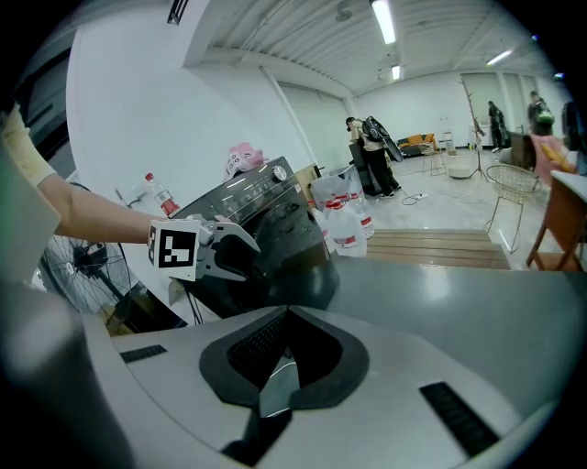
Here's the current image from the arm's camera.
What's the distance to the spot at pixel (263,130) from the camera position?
1.321 metres
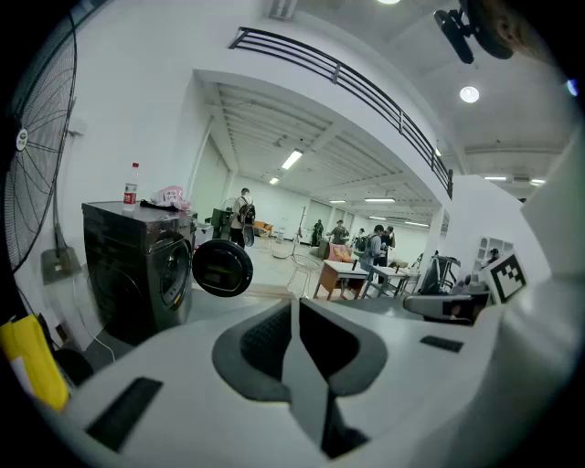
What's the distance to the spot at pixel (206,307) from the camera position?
1.084 metres
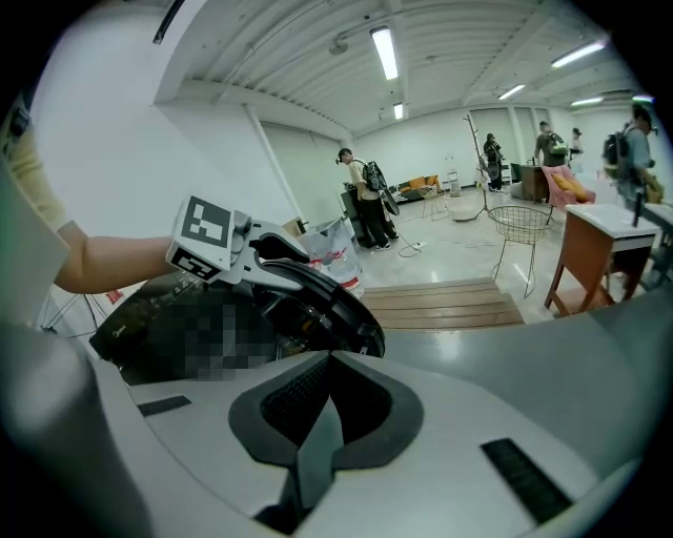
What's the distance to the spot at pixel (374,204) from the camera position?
2.316 metres
